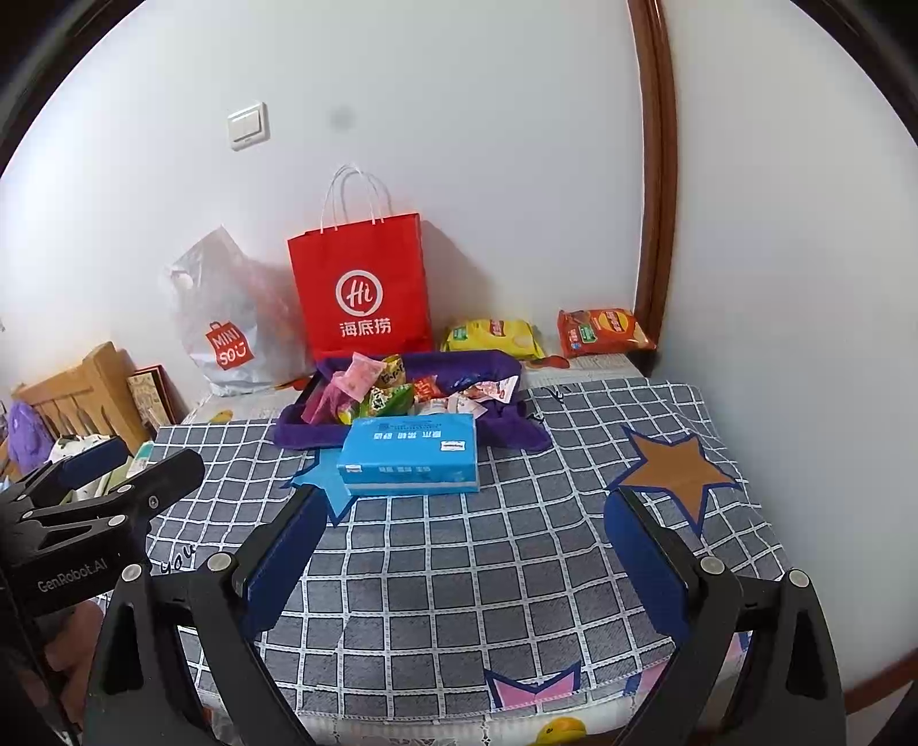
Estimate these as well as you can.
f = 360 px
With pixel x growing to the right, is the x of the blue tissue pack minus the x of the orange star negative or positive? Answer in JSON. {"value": "negative"}
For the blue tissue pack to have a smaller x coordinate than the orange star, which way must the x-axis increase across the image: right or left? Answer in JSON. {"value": "right"}
